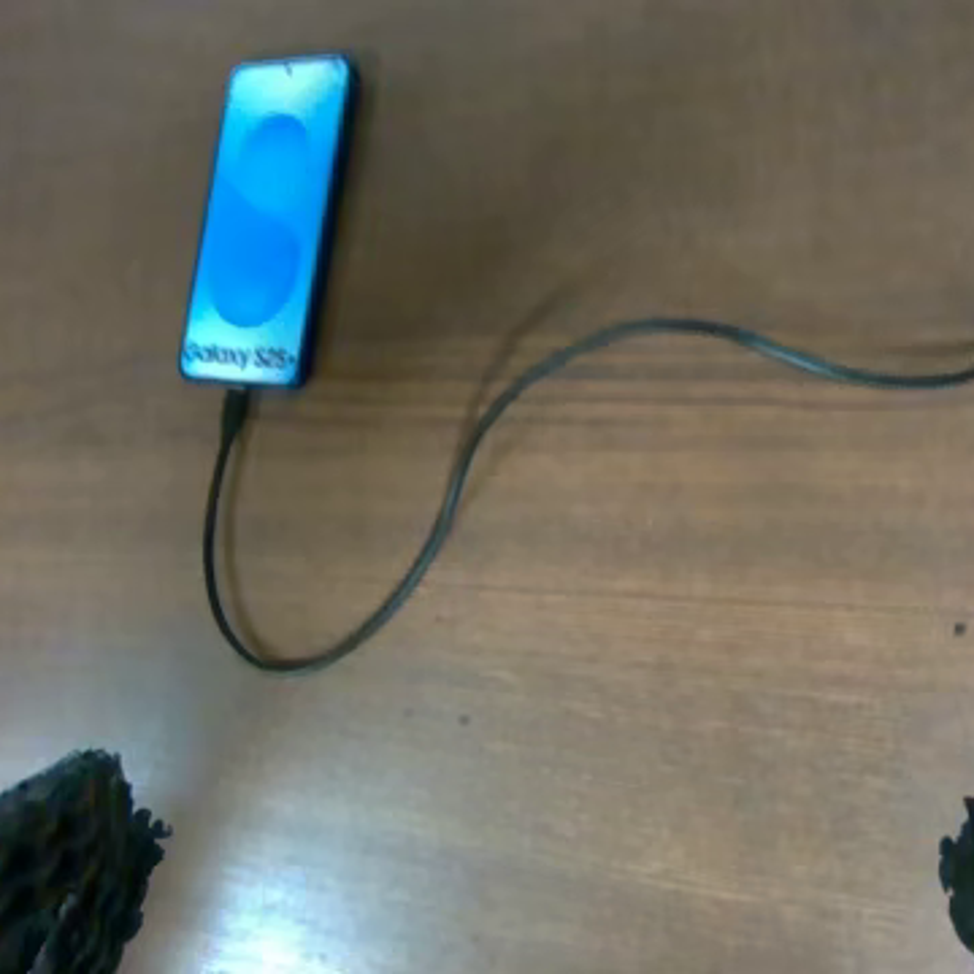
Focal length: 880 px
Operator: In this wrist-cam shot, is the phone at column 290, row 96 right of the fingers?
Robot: no
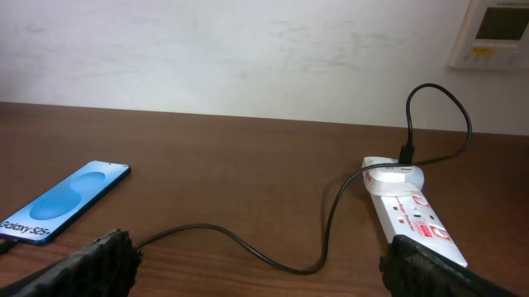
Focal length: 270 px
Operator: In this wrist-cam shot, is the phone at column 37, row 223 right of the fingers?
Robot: no
